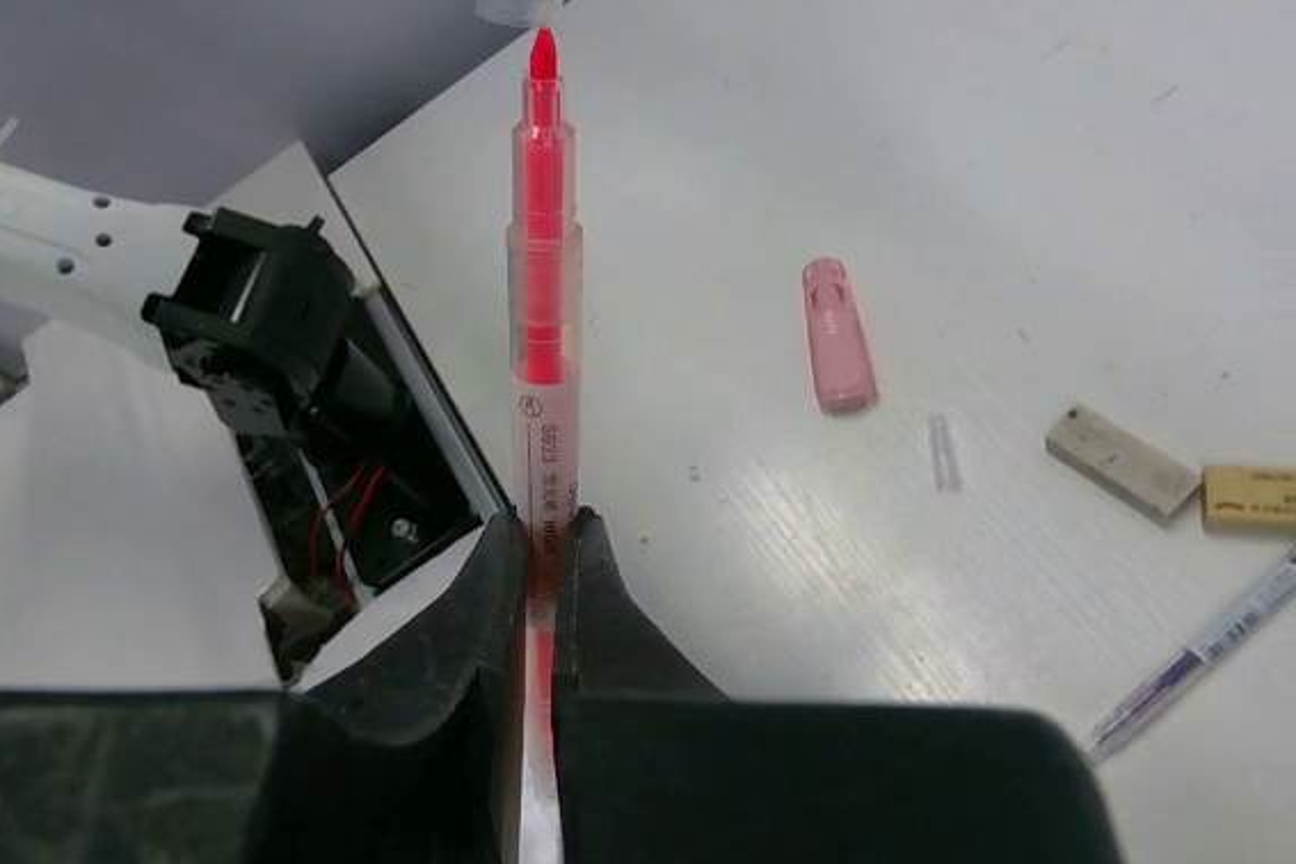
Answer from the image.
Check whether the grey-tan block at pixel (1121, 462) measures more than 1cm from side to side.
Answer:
Yes.
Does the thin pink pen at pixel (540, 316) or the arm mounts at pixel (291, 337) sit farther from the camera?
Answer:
arm mounts
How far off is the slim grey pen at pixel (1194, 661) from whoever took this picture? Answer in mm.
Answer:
315
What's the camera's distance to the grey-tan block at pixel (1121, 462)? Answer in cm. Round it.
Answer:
35
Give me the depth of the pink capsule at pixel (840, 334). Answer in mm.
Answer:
424
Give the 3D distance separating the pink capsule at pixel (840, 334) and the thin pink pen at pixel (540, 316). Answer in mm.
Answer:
330
